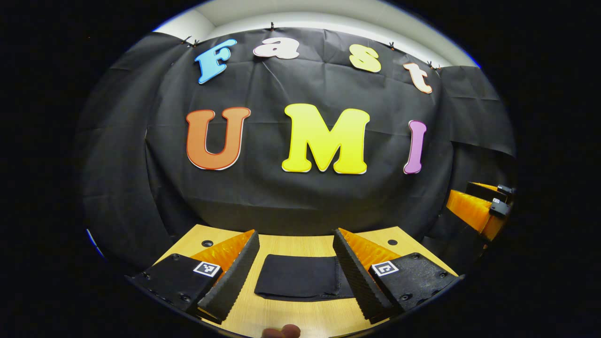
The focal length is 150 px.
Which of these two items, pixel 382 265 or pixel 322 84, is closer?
pixel 382 265

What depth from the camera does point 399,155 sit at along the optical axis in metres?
0.56

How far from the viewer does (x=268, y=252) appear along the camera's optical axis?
0.49m

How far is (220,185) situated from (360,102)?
0.70m

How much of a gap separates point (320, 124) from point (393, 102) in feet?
1.27

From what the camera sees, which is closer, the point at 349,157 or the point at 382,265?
the point at 382,265

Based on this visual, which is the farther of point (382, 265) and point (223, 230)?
point (223, 230)

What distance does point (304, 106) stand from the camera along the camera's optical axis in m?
0.52

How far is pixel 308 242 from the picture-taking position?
594 millimetres

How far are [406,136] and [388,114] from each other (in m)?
0.14

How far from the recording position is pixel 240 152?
538 mm

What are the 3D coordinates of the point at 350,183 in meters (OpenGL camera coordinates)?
(0.208, -0.050, -0.577)

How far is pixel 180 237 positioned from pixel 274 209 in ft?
2.10

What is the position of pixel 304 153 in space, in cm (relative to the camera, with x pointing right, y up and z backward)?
(1.8, 8.2, -55.2)

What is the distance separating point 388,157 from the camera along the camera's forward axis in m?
0.57

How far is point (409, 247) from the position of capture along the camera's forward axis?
50.0 cm

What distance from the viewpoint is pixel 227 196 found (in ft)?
1.81

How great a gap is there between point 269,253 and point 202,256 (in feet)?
1.67

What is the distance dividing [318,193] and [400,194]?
16.98 inches

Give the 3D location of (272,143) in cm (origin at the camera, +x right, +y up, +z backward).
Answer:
(-9.9, 12.2, -54.1)

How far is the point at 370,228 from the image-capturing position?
65.8 centimetres
